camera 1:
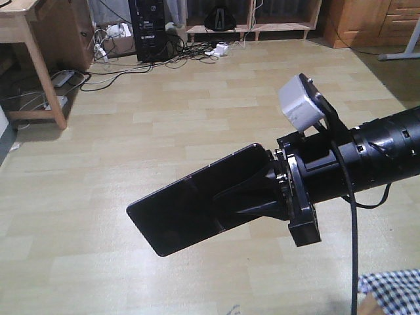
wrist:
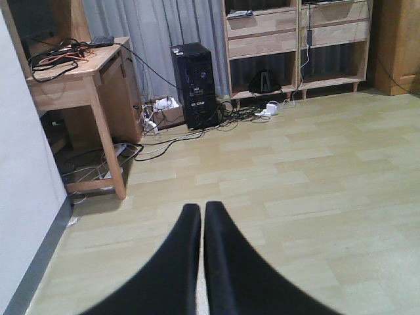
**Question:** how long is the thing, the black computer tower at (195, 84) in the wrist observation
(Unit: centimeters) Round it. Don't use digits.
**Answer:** seventy centimetres

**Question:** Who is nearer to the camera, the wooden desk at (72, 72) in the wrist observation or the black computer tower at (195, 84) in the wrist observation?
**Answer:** the wooden desk

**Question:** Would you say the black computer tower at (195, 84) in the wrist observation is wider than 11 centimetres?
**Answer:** yes

